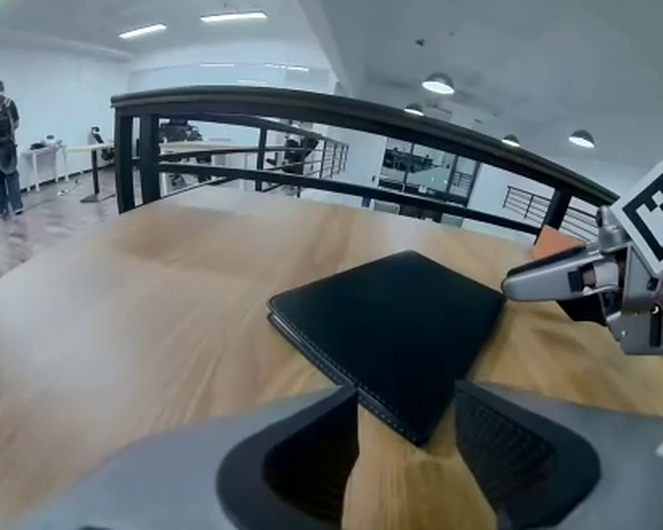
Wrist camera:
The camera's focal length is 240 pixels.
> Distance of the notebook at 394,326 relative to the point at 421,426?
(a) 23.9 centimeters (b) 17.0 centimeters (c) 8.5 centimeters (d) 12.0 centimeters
c
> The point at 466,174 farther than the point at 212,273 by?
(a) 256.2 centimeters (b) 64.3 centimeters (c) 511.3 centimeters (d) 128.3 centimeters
c
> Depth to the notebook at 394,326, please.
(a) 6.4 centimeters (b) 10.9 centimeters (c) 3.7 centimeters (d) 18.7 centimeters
d
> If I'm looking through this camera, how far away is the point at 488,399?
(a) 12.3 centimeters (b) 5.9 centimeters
b
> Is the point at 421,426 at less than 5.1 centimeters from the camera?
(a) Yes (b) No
b
